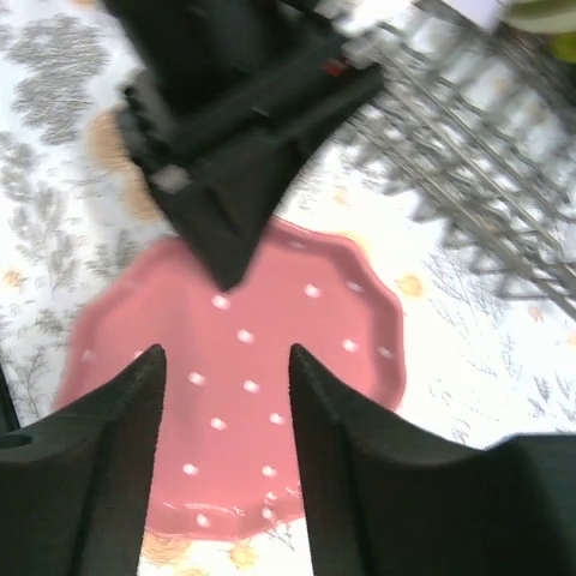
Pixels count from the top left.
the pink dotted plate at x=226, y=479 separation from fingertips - 0.16 m
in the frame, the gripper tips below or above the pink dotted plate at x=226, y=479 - above
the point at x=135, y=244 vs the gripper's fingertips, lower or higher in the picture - higher
